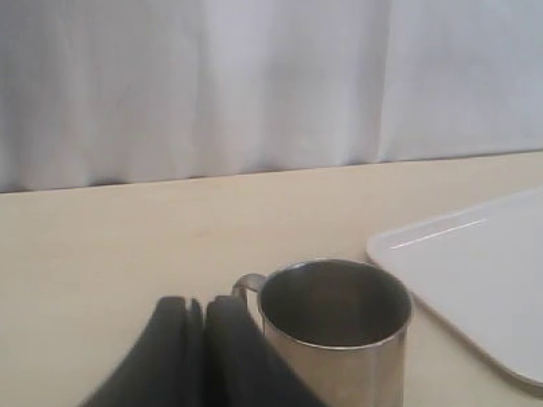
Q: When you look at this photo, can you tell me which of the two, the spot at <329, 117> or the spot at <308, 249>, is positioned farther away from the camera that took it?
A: The spot at <329, 117>
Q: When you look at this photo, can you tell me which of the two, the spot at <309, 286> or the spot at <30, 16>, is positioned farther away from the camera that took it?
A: The spot at <30, 16>
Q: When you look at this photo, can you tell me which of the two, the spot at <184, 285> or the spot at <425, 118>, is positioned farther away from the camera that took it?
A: The spot at <425, 118>
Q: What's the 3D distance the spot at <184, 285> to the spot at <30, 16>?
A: 28.4 cm
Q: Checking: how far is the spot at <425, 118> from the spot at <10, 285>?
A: 42.4 cm
